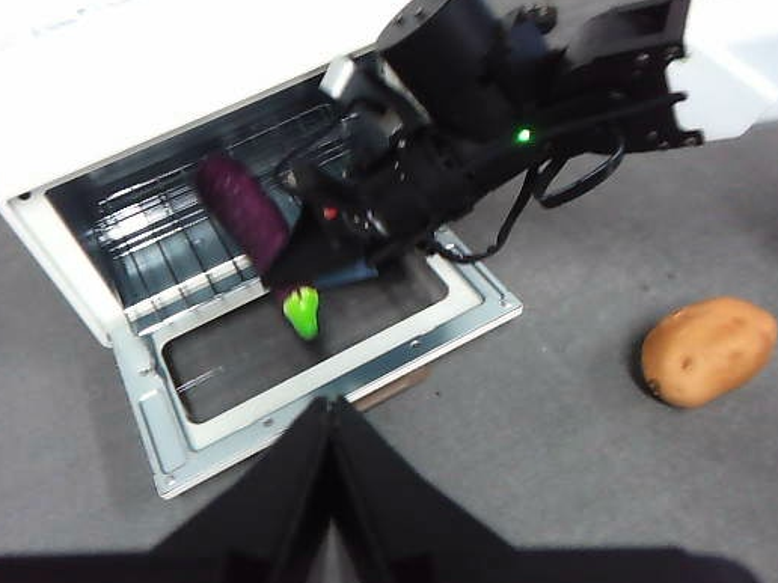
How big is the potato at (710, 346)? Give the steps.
True size ≈ 9.2 cm
Opposite edges: (645, 379), (772, 316)
Size in pixels = √((772 − 645)² + (379 − 316)²) = 142 px
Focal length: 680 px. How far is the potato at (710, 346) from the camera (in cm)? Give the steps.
Depth = focal length × true size / size in pixels = 680 × 9.2 / 142 = 44.1 cm
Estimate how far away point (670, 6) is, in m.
0.329
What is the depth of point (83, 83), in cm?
49.5
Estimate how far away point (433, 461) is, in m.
0.492
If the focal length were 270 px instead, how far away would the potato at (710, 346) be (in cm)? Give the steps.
Depth = focal length × true size / size in pixels = 270 × 9.2 / 142 = 17.5 cm
